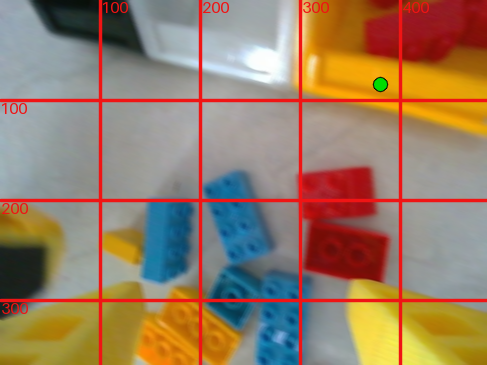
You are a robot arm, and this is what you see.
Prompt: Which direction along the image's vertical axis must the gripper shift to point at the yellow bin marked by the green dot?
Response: up

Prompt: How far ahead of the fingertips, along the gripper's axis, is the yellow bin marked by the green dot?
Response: around 4.1 in

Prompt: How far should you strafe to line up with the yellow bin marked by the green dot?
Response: right 3.0 in

